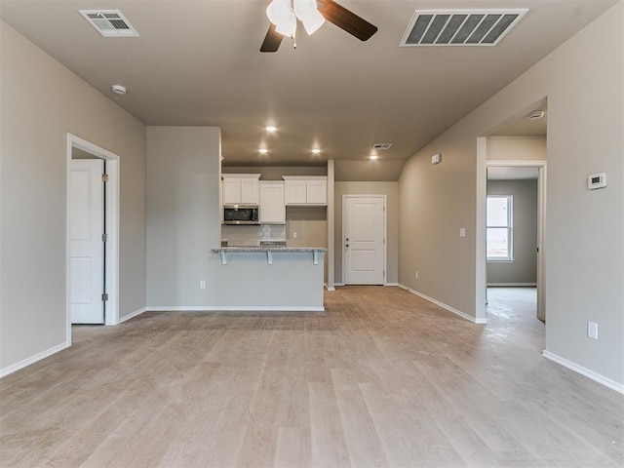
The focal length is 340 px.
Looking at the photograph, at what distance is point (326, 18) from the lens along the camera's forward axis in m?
2.08

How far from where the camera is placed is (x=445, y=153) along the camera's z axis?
205 inches

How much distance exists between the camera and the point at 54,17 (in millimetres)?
2479

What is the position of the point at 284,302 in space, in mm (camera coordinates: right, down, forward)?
(-416, 1030, 5020)

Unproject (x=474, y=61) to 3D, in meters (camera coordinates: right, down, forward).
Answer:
(1.49, -1.58, 3.08)

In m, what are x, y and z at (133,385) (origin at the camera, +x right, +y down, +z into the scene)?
(-1.30, 1.10, 2.43)

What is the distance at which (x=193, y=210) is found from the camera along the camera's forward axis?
16.2ft

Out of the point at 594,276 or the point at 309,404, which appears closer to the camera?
the point at 309,404

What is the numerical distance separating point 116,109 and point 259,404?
3890 mm

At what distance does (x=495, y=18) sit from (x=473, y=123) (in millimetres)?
2006

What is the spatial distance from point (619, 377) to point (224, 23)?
3.83 meters

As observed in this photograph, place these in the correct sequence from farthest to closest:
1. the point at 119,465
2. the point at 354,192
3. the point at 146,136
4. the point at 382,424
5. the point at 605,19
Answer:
the point at 354,192, the point at 146,136, the point at 605,19, the point at 382,424, the point at 119,465

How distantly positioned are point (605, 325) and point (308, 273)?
3404 millimetres

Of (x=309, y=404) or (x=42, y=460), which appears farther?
(x=309, y=404)

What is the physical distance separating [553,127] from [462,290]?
239cm

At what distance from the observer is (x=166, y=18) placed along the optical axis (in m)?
2.47

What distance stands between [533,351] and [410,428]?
81.0 inches

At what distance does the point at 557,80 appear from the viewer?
2.90 metres

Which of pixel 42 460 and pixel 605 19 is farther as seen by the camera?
pixel 605 19

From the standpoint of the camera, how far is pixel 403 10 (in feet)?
7.79

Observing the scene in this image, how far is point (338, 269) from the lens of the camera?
7.69 meters

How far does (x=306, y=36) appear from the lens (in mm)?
2678

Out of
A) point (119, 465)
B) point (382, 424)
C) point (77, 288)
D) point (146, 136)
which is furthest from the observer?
point (146, 136)
